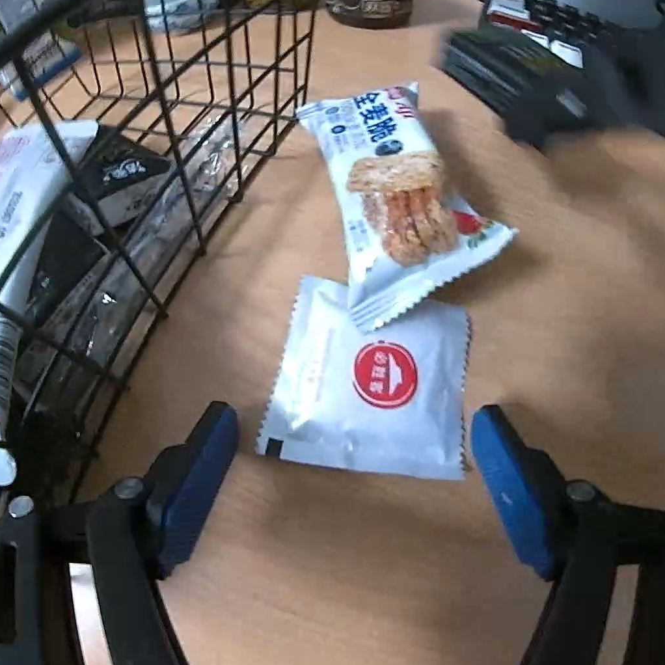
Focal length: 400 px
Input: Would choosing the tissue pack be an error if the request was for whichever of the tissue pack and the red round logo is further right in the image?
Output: no
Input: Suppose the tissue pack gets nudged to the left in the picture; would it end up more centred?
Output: yes
